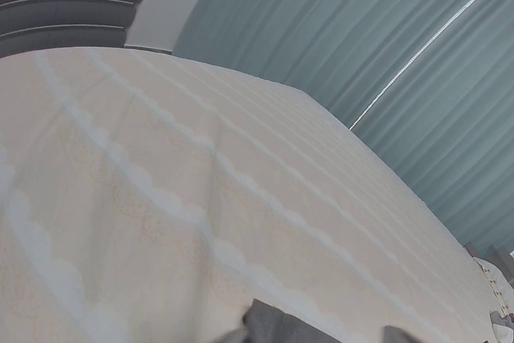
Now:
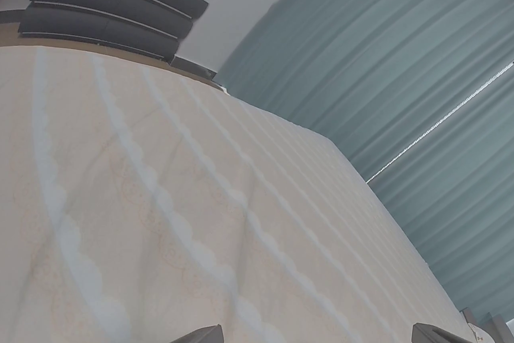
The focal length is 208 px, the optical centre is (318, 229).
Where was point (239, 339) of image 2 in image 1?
[221, 285]
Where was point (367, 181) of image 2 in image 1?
[351, 126]
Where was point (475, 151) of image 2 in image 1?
[458, 81]
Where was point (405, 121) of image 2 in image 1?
[380, 60]
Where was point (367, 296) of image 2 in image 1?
[368, 230]
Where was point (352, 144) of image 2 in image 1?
[329, 92]
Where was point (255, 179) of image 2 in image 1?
[222, 124]
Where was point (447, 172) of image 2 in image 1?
[432, 106]
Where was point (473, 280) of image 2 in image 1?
[473, 214]
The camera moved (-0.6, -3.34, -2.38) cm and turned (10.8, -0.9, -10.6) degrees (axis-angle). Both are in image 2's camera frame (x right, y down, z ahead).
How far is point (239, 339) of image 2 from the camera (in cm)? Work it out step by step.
Match in image 1: (221, 285)
Lens distortion: too large to triangulate
Depth by eye: about 12.3 cm
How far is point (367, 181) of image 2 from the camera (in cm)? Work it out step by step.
Match in image 1: (351, 126)
Lens distortion: too large to triangulate
Depth by eye: about 139.6 cm
